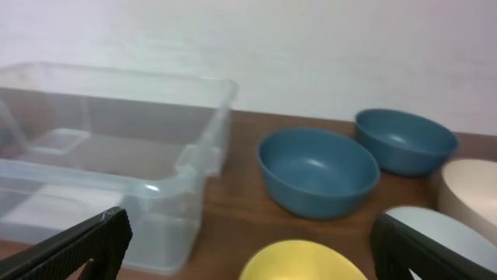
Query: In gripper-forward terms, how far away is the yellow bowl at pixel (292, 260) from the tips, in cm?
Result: about 10.9 centimeters
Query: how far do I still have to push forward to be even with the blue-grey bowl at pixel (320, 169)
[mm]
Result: about 294 millimeters
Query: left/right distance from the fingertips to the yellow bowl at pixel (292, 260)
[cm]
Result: right by 4.6 centimeters
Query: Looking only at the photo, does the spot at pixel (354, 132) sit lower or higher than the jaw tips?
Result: higher
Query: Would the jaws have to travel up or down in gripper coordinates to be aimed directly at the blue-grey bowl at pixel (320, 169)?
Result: down
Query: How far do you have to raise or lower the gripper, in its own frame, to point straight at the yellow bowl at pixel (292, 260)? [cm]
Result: down by 14.6 centimeters
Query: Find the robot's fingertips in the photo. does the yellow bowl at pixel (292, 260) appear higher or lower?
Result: lower
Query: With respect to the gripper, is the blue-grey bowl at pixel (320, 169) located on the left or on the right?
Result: right
